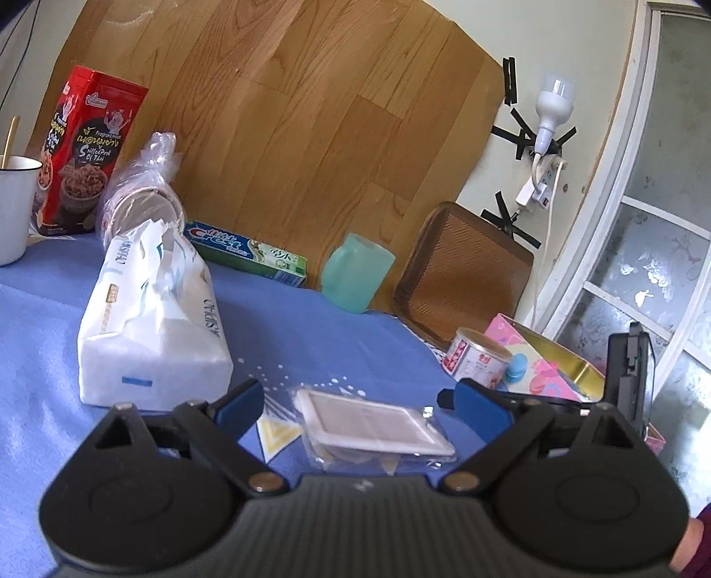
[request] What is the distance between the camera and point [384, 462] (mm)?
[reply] roughly 206 mm
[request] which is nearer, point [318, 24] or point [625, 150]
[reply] point [318, 24]
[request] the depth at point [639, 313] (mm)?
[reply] roughly 606 mm
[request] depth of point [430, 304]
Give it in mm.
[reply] roughly 636 mm
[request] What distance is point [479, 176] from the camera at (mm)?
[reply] roughly 598 mm
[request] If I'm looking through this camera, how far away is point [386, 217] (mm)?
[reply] roughly 569 mm
